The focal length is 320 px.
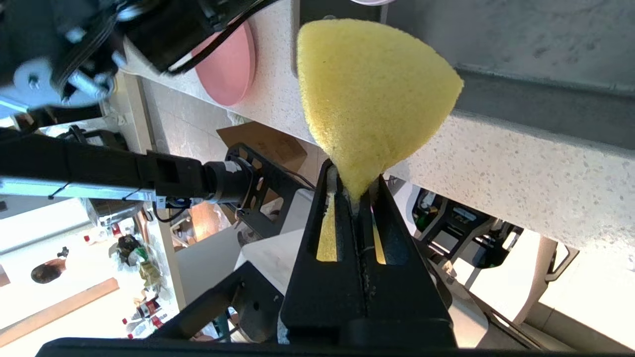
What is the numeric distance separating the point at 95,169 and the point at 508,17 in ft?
2.051

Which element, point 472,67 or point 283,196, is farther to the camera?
point 283,196

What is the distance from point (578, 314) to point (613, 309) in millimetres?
102

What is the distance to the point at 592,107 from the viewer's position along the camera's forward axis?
36.7 cm

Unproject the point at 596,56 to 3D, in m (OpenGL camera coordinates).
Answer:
(0.361, 0.161, -0.410)

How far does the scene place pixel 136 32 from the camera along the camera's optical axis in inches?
9.33

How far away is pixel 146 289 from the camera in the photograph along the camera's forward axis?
5.420 ft

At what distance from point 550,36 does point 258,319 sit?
20.44 inches

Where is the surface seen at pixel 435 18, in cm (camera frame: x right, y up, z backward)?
(19.5, 26.9, -52.7)

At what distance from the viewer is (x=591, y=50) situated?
41.1 centimetres

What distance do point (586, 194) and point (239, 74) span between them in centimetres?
52.8

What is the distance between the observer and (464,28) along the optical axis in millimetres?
502

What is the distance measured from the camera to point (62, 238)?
3.149m

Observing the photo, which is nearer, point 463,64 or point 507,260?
point 463,64

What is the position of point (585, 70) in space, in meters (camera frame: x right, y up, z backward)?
(0.357, 0.146, -0.421)

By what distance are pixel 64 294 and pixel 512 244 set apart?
4115 mm

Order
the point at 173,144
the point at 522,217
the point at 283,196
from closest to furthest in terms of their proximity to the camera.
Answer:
the point at 522,217 < the point at 283,196 < the point at 173,144

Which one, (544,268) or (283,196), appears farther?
(544,268)

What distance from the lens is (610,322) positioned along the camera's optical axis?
1075 millimetres

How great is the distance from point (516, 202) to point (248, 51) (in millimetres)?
448

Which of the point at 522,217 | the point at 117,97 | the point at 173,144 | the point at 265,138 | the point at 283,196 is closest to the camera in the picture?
the point at 522,217

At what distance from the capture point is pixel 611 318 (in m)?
1.071

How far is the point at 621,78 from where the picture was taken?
0.401 meters
